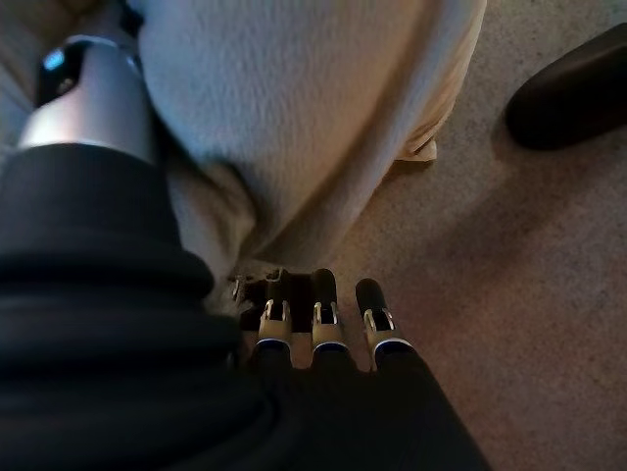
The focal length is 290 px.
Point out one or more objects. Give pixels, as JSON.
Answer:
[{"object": "fabric", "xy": [293, 99]}]

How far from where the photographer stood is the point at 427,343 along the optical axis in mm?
324
